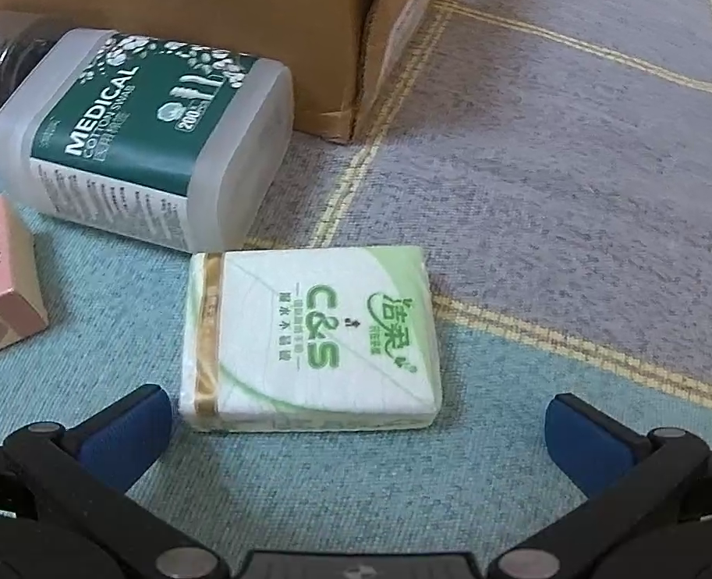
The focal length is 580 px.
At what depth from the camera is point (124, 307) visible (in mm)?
170

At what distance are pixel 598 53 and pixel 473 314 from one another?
154mm

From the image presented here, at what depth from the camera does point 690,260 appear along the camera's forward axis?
0.18m

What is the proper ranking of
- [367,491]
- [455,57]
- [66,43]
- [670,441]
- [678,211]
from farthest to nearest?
[455,57]
[678,211]
[66,43]
[367,491]
[670,441]

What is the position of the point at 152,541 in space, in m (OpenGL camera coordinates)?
(-0.024, -0.030, -0.061)

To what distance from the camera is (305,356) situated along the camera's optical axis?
14.1cm

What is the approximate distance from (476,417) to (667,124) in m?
0.15

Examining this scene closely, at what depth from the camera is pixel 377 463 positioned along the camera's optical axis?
0.15m

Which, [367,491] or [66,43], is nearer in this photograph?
[367,491]

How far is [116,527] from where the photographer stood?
0.207ft

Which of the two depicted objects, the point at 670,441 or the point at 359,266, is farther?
the point at 359,266

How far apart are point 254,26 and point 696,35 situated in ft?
0.78

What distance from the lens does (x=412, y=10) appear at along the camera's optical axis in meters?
0.19

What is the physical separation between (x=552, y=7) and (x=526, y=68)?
58 millimetres

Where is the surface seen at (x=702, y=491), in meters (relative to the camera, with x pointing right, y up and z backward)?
(0.056, -0.034, -0.078)

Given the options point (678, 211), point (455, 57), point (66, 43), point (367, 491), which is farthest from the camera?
point (455, 57)

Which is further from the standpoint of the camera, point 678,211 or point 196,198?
point 678,211

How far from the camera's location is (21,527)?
0.06 meters

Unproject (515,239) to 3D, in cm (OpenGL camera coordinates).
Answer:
(5.2, 1.6, -18.4)

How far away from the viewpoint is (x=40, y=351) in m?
0.16

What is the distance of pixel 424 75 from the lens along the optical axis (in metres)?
0.22

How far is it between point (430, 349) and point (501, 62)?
0.15 m

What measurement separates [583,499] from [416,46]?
0.617ft
